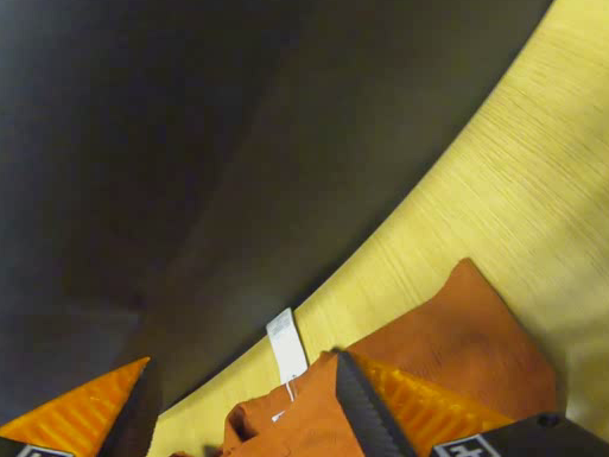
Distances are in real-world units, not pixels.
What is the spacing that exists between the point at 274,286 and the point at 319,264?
0.05 meters

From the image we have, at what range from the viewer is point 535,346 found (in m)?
0.22

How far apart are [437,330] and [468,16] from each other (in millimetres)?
258

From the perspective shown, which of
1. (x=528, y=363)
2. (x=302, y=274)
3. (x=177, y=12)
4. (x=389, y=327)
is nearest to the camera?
(x=177, y=12)

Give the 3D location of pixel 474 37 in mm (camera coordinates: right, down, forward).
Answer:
(130, -150, 224)

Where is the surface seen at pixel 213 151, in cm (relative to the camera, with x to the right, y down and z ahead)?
(-4.8, -4.6, 19.4)

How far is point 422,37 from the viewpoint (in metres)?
0.20

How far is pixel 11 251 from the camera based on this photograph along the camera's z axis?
171 millimetres

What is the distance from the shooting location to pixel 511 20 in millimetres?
230

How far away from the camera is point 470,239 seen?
0.29m

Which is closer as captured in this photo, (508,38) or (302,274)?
(508,38)

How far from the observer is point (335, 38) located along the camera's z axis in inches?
6.89

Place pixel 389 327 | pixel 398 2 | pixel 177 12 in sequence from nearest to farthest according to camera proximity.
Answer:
1. pixel 177 12
2. pixel 398 2
3. pixel 389 327

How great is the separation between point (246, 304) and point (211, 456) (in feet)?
1.05

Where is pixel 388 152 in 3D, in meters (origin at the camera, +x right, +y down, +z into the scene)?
(0.065, -0.064, 0.279)

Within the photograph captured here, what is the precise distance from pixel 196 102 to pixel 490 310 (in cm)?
24.4

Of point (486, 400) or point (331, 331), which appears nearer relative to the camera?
point (486, 400)

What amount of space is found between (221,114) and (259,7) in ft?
0.21

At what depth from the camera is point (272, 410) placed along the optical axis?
1.266ft

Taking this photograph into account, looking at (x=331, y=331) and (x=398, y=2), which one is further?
(x=331, y=331)

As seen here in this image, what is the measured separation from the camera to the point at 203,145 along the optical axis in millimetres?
187

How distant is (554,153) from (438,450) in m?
0.27

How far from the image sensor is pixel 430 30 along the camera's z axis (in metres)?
0.20
